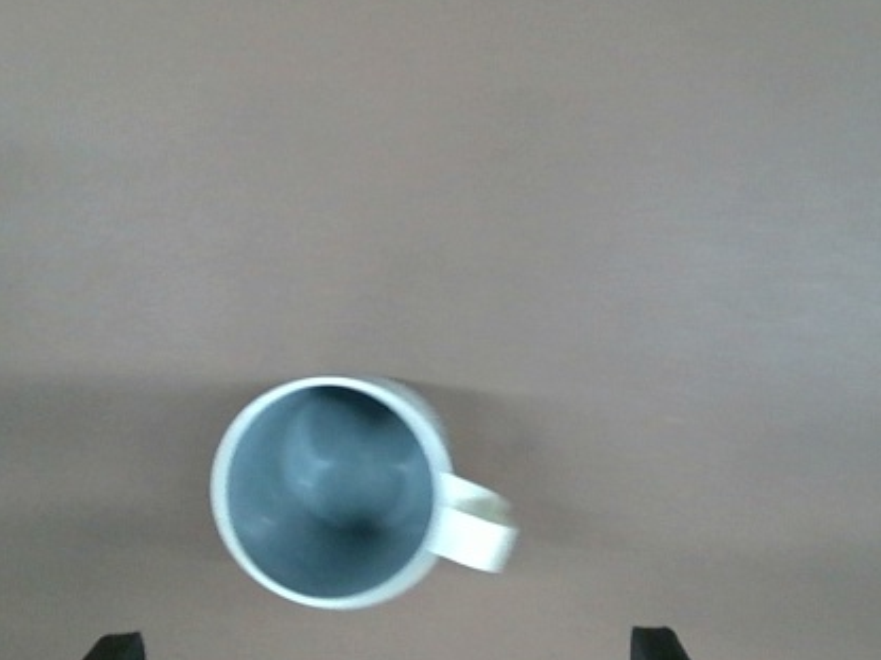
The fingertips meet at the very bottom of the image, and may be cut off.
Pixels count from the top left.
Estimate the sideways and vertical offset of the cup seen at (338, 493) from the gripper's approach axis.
left: 3.6 cm, down: 3.2 cm
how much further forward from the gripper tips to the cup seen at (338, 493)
about 21.1 cm
